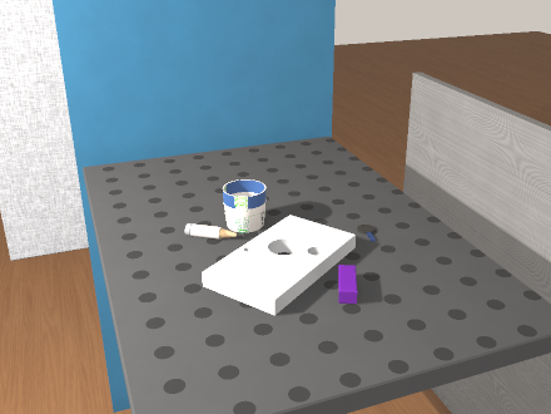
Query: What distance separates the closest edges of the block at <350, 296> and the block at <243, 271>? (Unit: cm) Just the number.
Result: 2.0
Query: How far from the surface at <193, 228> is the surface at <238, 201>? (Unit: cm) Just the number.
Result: 8.2
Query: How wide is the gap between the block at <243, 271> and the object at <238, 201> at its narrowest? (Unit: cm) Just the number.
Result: 3.4
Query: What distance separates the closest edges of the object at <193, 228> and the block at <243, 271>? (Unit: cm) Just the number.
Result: 3.5
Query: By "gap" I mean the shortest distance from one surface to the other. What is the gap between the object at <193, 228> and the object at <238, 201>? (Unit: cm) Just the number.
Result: 1.9
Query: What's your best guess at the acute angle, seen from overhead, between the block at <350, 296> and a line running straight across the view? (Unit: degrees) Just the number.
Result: 85
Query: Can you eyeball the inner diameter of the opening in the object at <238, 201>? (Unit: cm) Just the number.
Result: 6.5
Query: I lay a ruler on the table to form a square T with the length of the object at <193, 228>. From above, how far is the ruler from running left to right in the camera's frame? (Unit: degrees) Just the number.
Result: 75
